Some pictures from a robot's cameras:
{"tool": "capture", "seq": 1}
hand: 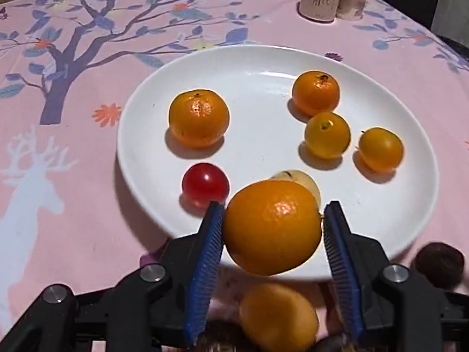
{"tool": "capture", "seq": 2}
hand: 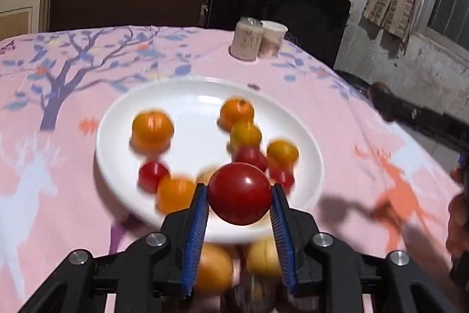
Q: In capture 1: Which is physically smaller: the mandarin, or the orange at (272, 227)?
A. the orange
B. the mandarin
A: A
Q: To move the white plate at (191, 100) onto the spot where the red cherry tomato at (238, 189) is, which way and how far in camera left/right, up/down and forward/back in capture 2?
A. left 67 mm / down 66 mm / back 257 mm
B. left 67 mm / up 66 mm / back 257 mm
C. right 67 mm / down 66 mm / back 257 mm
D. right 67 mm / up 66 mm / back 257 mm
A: C
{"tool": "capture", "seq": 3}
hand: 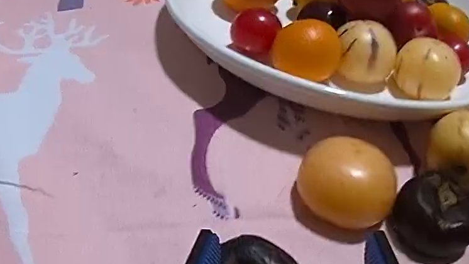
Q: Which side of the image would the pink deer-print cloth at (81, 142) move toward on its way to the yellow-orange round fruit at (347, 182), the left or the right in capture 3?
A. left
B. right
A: B
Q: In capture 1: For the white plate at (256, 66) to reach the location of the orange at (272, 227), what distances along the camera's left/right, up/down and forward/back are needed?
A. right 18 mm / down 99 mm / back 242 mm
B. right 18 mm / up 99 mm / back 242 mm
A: A
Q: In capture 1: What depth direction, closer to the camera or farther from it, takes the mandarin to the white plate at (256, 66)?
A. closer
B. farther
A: B
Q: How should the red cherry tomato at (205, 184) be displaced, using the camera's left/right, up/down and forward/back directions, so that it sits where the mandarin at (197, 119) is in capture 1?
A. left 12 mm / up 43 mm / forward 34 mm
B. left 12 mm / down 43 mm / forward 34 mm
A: A
